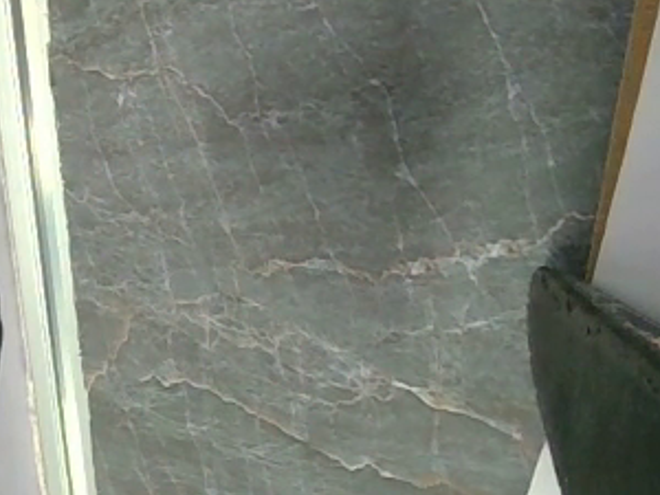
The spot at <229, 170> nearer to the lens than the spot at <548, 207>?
no
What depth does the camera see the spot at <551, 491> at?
16.7 centimetres
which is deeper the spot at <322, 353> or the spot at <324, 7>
the spot at <322, 353>
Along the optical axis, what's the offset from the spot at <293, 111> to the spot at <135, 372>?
5.5 centimetres
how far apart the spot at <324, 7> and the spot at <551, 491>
9.0 centimetres
